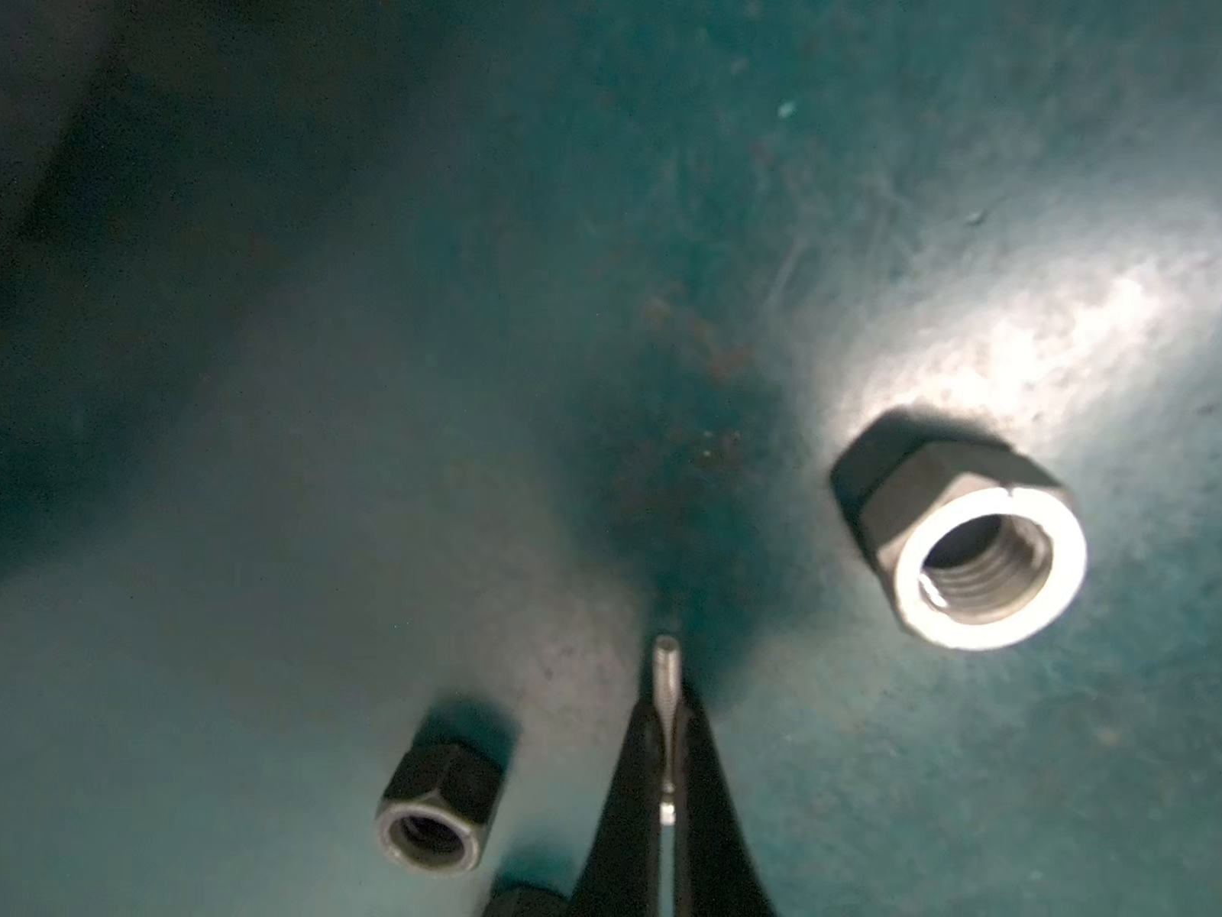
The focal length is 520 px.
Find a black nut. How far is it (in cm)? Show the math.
Location: (438, 804)
Edges: (419, 869), (455, 743)
Apparent size = √((455 - 419)² + (869 - 743)²) = 131 px
Physical size ≈ 2.5 cm
Depth = focal length · physical size / apparent size = 520 · 2.5 / 131 = 9.9 cm
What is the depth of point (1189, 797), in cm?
9.5
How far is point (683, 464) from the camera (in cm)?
7.8
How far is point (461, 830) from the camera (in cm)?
9.4
